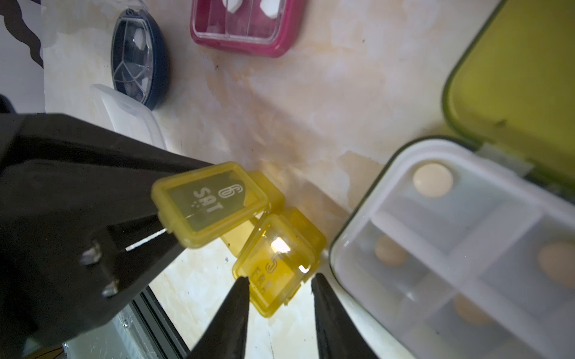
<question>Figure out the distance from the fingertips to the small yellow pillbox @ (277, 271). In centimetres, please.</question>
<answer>1.0 cm</answer>
